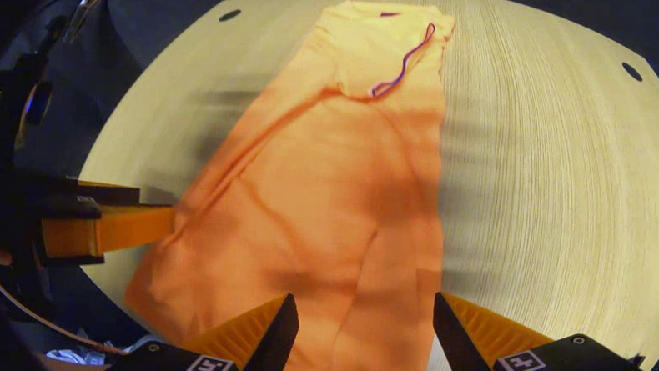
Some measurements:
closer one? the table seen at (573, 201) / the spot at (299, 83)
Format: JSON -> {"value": "table seen at (573, 201)"}
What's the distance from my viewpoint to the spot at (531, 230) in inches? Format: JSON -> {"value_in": 6.7}
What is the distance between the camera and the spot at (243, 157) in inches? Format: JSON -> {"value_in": 9.6}
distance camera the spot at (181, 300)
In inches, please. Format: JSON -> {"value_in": 8.2}
